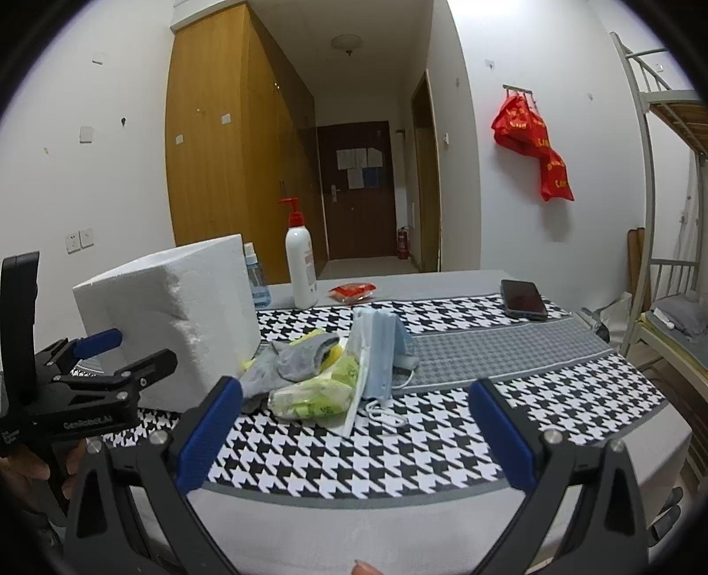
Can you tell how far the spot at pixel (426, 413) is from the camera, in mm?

about 231mm

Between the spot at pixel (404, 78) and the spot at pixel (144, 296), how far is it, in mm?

about 3573mm

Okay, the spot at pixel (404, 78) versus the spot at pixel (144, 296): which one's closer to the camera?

the spot at pixel (144, 296)

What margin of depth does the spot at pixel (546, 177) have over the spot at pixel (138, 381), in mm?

about 958mm

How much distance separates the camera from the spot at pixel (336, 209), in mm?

about 3804mm

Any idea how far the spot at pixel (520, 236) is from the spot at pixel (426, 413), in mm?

about 1412mm

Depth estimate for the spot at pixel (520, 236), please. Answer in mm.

about 1263mm

